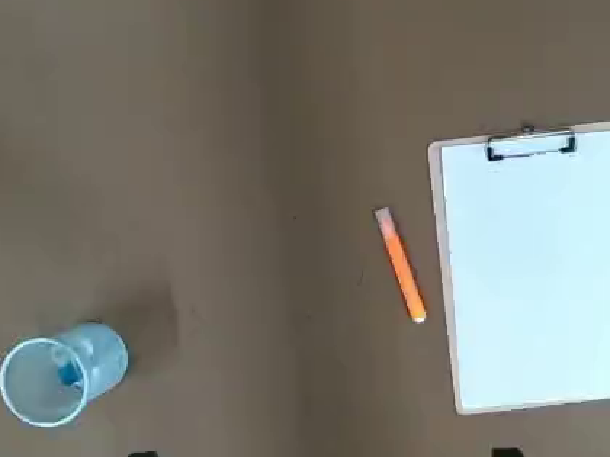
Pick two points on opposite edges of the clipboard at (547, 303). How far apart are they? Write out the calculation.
Actual span ≈ 31.3 cm
Edges: (529, 126), (558, 403)
Span in pixels = √((558 - 529)² + (403 - 126)²) = 279 px
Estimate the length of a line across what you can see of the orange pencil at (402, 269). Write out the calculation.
Actual span ≈ 13.1 cm
Edges: (381, 210), (420, 320)
Span in pixels = √((420 - 381)² + (320 - 210)²) = 117 px
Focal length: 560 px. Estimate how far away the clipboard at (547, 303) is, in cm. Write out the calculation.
Distance from the camera = focal length × actual span / span in pixels = 560 × 31.3 / 279 = 62.8 cm
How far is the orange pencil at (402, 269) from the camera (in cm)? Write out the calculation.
Distance from the camera = focal length × actual span / span in pixels = 560 × 13.1 / 117 = 62.7 cm
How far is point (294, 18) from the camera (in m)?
0.61
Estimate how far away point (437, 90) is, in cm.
61.2
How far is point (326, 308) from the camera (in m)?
0.64
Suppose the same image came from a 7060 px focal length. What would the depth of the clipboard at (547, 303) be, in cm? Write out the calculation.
Distance from the camera = focal length × actual span / span in pixels = 7060 × 31.3 / 279 = 792.0 cm
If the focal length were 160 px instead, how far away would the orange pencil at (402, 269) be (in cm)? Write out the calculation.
Distance from the camera = focal length × actual span / span in pixels = 160 × 13.1 / 117 = 17.9 cm
